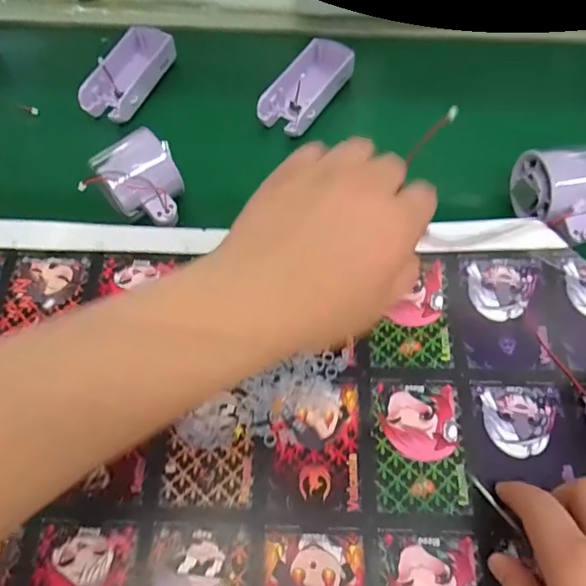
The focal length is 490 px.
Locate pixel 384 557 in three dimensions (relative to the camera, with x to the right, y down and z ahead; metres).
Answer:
(0.053, 0.154, 0.284)

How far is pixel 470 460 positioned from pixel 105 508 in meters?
0.228

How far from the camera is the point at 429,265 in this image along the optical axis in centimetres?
36.0

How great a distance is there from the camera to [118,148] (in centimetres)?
39.3

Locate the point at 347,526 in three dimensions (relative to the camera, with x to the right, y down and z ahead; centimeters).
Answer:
(3.3, 14.0, 29.2)

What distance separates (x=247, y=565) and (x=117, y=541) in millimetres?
78

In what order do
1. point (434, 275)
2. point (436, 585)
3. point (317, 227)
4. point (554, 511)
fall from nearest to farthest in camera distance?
point (317, 227) → point (554, 511) → point (436, 585) → point (434, 275)

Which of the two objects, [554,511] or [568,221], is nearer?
[554,511]

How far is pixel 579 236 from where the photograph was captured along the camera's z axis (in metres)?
0.368

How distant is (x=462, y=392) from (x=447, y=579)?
4.41 inches

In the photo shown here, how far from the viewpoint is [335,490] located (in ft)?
0.992

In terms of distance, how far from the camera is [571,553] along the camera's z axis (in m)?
0.218

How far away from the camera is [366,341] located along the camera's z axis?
1.131ft

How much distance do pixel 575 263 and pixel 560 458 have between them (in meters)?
0.136

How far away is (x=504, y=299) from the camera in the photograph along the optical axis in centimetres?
34.8

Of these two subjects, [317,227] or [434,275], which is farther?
[434,275]

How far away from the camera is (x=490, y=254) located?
0.357m

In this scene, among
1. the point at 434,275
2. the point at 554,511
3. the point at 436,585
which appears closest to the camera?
the point at 554,511

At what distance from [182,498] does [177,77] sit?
41.9 cm

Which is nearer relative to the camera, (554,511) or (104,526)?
(554,511)

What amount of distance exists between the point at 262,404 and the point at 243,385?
0.018 metres

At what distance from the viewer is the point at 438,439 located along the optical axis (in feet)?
1.032

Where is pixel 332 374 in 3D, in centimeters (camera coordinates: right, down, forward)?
(2.7, 5.6, 33.4)
